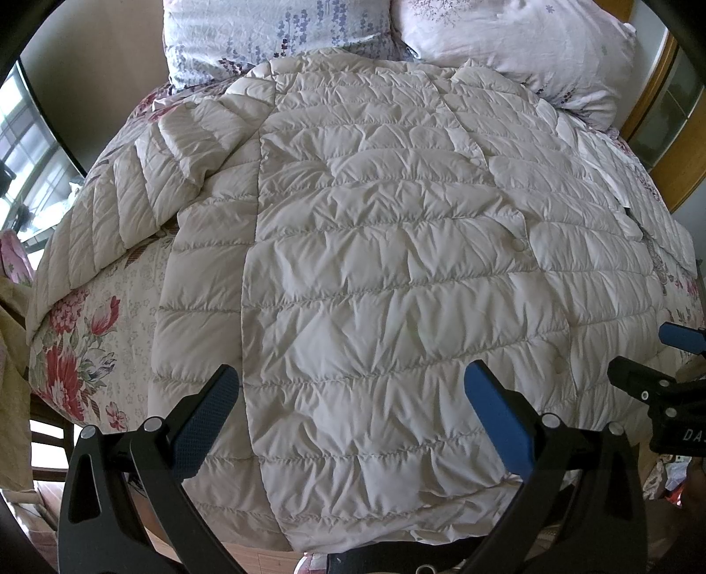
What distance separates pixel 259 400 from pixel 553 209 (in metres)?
0.262

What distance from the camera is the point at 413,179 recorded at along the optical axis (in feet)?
0.614

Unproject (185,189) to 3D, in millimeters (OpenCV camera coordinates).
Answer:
(-139, -83, 188)

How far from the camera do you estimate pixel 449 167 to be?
0.193 m

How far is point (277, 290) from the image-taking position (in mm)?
158

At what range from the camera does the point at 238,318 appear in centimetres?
15.5

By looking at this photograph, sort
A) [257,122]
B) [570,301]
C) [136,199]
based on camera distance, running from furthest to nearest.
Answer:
[257,122] → [136,199] → [570,301]

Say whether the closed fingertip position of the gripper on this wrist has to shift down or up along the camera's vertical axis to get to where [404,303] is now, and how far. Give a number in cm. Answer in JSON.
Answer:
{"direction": "up", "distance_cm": 2.7}

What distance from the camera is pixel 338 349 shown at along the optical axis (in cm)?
14.3

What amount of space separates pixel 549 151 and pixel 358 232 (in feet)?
0.814

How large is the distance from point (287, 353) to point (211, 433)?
2.88 inches

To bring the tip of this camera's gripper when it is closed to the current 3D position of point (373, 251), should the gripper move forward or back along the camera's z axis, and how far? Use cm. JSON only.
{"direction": "forward", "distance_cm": 2.9}

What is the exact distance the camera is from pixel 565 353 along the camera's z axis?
0.131m

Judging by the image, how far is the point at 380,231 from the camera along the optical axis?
0.165 metres

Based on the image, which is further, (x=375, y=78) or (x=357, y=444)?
(x=375, y=78)

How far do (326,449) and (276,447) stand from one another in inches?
1.12

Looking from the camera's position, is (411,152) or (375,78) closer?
(411,152)

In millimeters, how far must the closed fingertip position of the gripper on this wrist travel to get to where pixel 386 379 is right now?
22

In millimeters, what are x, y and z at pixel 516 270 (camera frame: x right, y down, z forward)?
(108, -12, 156)

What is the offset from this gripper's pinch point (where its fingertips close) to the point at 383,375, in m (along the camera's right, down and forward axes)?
(0.017, 0.010, 0.006)

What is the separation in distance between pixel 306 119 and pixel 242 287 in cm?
17.4

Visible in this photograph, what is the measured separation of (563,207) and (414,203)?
0.149 m

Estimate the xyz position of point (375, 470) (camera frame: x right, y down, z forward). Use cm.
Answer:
(1.2, 9.4, 11.9)

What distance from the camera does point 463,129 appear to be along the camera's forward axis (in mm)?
218

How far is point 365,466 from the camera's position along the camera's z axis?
12.0 cm

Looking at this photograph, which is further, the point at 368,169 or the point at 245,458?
the point at 368,169

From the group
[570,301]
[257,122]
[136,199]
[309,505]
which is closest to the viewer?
[309,505]
